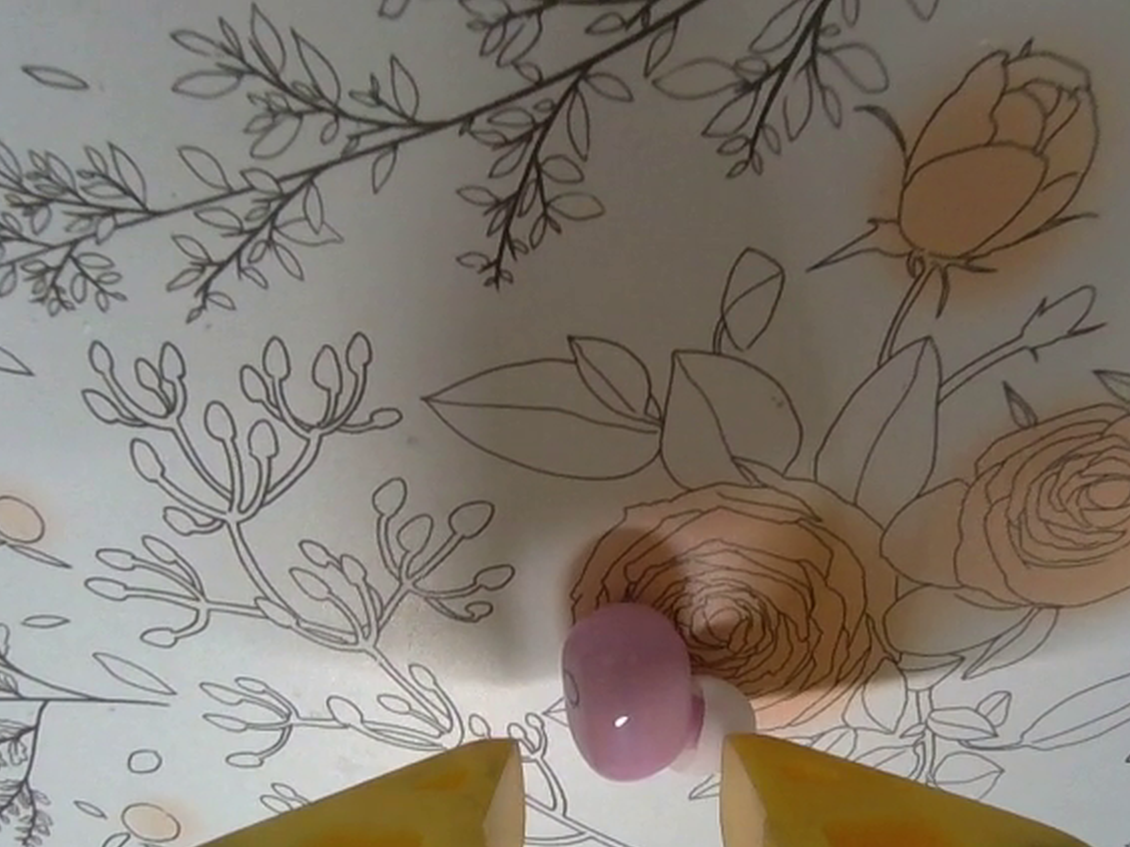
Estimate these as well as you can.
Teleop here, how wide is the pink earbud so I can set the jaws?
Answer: Around 0.018 m.
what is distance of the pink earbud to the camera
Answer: Around 0.089 m.
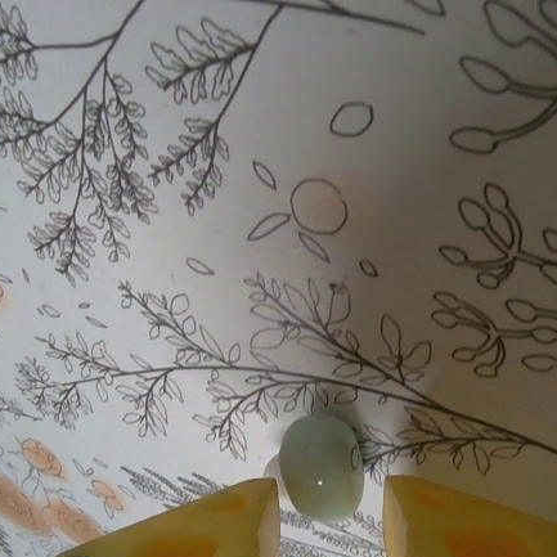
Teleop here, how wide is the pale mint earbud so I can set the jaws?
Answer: Around 0.016 m.
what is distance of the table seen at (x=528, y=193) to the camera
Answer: Around 0.062 m.
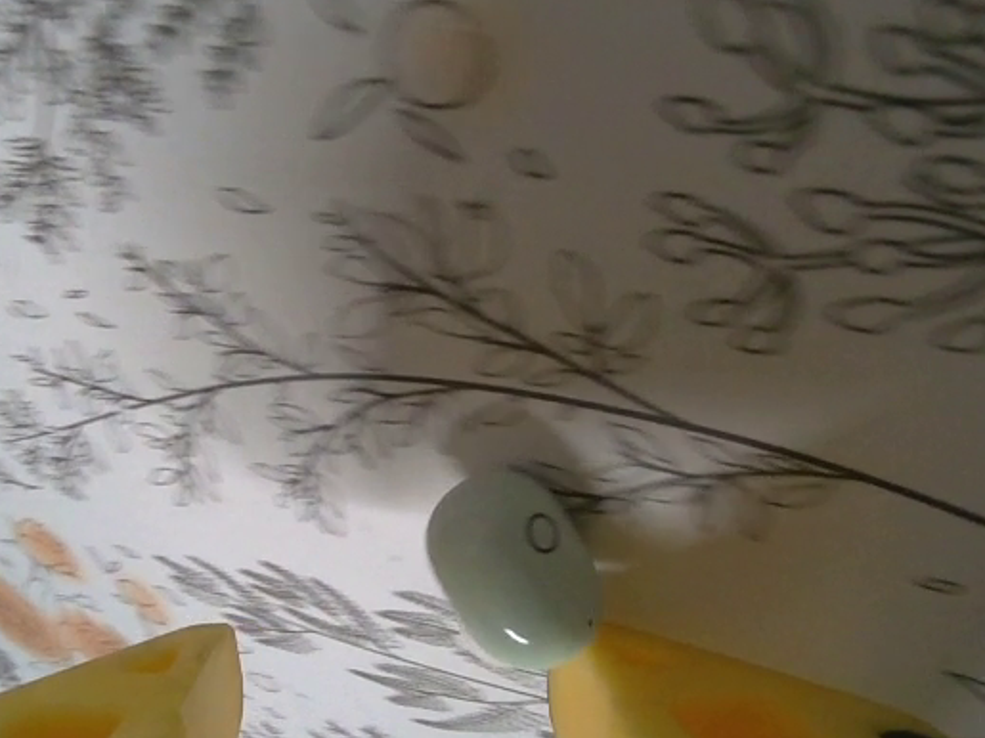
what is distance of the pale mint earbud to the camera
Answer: Around 0.076 m.
